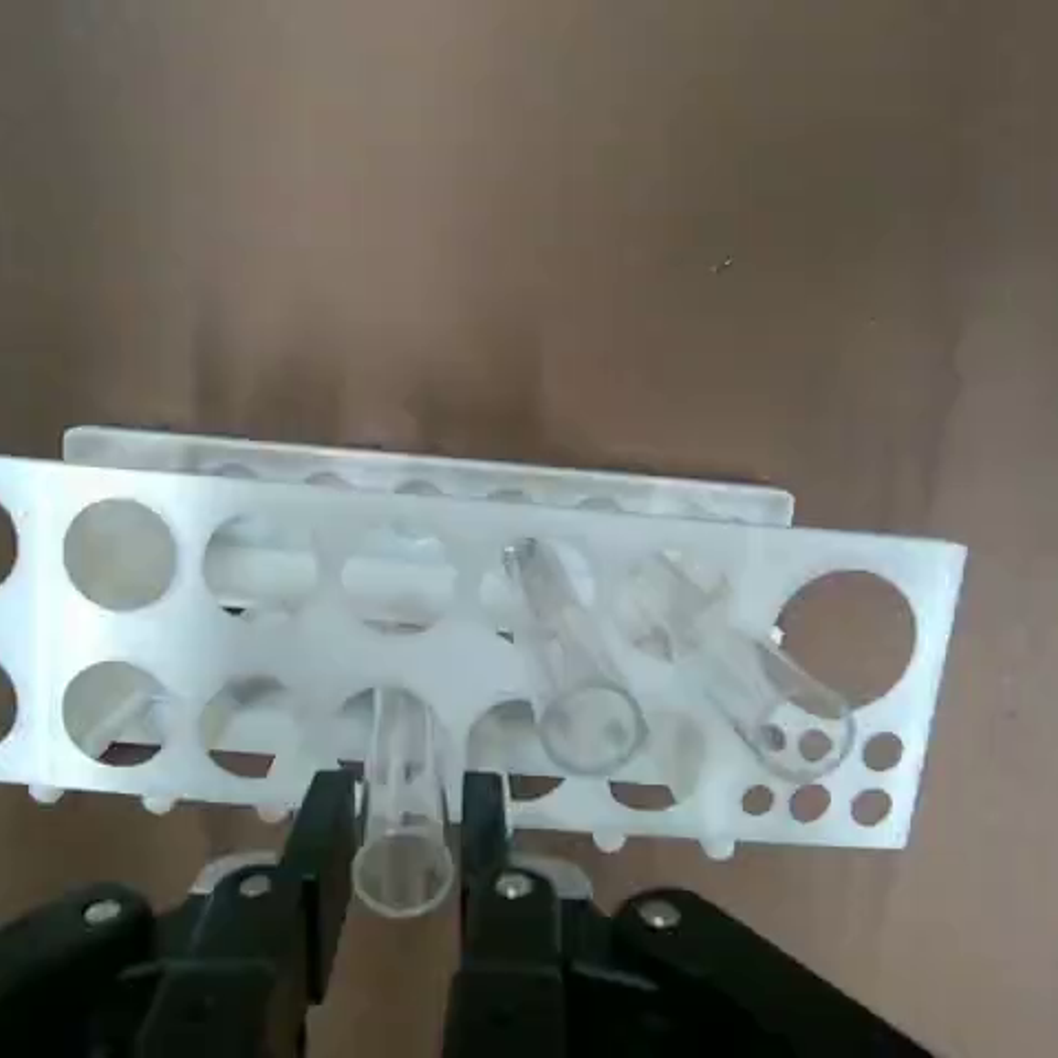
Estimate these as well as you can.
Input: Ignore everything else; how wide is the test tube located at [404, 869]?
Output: 13 mm
